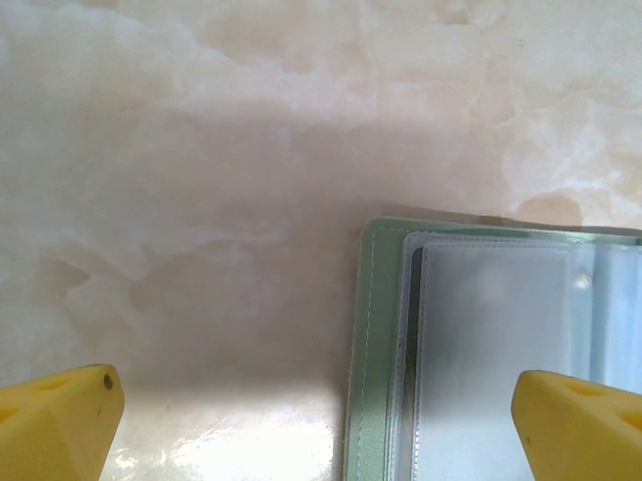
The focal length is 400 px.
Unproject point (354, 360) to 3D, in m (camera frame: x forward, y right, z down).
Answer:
(0.117, 0.012, 0.035)

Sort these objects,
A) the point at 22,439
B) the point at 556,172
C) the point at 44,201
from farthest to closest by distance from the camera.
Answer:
1. the point at 556,172
2. the point at 44,201
3. the point at 22,439

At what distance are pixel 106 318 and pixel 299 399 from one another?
0.06 meters

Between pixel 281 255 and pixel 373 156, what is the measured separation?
4.3cm

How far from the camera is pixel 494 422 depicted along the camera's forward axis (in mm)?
125

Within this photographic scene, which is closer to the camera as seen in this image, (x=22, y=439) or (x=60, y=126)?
(x=22, y=439)

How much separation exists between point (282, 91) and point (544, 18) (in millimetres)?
95

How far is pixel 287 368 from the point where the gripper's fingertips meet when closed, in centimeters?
3.0

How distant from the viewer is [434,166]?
0.13 m

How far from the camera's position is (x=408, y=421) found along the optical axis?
0.387 feet

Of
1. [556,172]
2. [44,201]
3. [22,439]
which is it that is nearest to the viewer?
[22,439]

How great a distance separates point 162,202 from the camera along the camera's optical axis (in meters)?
0.12

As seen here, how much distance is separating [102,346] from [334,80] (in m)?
0.11

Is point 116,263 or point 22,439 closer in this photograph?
point 22,439

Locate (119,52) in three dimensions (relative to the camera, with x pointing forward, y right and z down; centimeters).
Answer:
(11.3, -5.7, -5.6)

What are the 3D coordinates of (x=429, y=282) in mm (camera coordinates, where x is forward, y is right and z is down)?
(118, 34, 11)

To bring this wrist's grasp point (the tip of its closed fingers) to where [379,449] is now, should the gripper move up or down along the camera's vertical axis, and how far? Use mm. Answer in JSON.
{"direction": "down", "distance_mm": 28}

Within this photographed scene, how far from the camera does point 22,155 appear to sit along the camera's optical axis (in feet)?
0.36

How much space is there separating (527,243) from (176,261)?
0.363 ft

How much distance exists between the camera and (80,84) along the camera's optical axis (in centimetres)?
11.2

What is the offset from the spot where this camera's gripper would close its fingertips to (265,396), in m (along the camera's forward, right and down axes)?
(0.027, -0.016, 0.013)

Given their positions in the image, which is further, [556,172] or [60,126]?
[556,172]

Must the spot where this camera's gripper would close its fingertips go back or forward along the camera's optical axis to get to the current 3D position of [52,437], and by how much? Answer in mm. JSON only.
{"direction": "back", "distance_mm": 23}

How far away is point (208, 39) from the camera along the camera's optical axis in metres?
0.12

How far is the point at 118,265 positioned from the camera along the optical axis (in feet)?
0.37

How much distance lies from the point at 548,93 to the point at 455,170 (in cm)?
4.4

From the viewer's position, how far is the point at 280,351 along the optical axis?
12.1 cm
